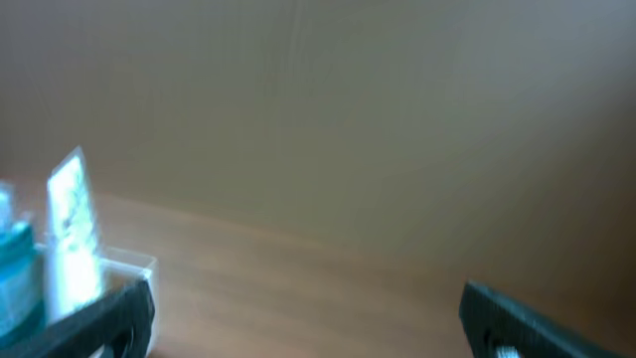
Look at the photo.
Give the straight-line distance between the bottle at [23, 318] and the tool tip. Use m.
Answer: Approximately 0.374 m
